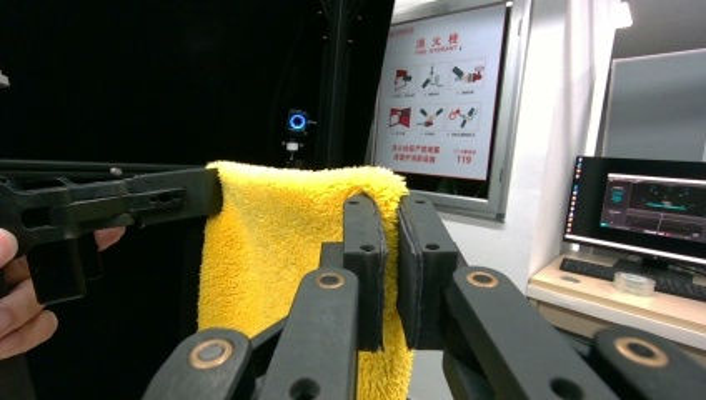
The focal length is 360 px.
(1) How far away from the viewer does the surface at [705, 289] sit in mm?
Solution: 1169
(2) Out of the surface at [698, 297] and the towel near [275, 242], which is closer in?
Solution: towel near [275, 242]
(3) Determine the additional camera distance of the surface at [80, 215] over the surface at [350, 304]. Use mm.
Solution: 87
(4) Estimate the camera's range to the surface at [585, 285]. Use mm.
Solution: 1166
